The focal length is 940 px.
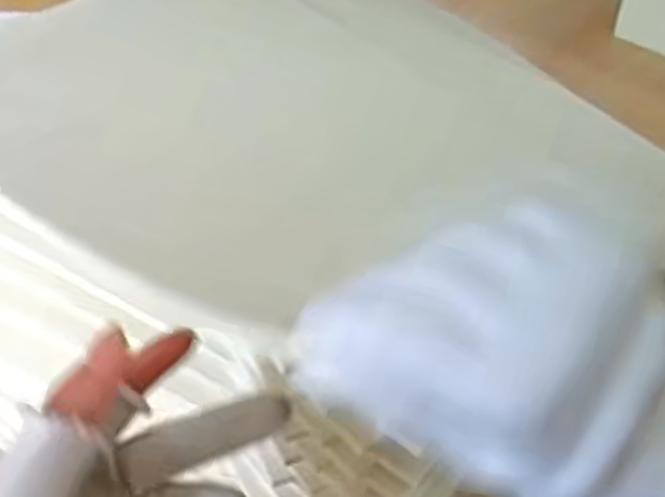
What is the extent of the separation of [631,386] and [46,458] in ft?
0.576

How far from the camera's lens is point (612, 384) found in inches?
10.45

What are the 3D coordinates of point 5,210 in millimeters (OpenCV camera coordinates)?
(-202, -23, 597)

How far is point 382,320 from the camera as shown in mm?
271

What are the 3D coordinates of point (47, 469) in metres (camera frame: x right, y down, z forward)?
(-0.085, 0.067, 0.284)

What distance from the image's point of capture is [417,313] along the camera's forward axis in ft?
0.873

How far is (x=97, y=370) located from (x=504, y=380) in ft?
0.431

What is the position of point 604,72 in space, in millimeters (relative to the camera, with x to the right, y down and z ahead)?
(366, -236, 1263)

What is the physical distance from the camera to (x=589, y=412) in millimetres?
265

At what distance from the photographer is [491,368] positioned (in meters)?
0.258

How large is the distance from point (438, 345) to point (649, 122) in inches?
38.87

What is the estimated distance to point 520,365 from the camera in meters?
0.256

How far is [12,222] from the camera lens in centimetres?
59.8

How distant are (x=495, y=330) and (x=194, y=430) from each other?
0.471 ft

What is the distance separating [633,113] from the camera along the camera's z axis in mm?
1172

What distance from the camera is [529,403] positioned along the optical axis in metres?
0.257
